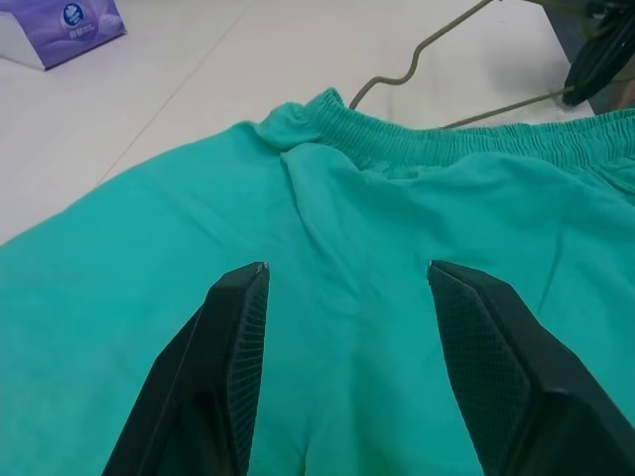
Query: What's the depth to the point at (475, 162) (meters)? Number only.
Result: 0.207
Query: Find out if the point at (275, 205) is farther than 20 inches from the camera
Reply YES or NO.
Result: NO
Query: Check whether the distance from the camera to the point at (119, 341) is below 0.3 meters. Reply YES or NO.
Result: YES
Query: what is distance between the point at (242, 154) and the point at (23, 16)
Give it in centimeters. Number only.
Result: 36.4
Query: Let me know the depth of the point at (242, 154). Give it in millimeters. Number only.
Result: 267
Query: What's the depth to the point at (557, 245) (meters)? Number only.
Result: 0.204
